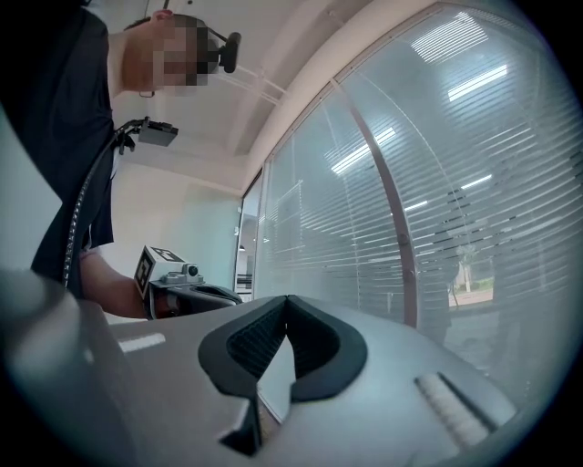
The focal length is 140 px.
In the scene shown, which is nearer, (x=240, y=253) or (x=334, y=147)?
(x=334, y=147)

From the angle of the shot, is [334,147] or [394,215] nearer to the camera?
[394,215]

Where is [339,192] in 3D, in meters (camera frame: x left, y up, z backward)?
(-0.217, 0.158, -0.571)

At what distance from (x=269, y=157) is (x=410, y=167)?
1434 millimetres

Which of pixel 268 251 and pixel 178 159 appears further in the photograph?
pixel 178 159

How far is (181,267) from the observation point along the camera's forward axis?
0.689 feet

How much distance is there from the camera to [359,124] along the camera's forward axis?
1.594ft

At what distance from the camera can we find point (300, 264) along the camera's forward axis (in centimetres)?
70.9

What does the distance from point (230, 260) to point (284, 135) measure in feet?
5.726

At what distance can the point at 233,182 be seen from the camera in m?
2.394

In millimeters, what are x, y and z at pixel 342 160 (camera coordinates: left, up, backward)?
(-247, 320, -576)

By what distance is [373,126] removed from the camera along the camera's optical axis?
43.5 cm

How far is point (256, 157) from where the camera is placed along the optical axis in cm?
194.3

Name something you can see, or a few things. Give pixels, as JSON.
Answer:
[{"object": "blinds", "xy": [455, 201]}]

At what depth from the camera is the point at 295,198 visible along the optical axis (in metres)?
0.866

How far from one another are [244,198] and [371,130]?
2.088m

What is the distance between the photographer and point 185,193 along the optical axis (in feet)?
5.896

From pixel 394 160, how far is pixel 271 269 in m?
0.908
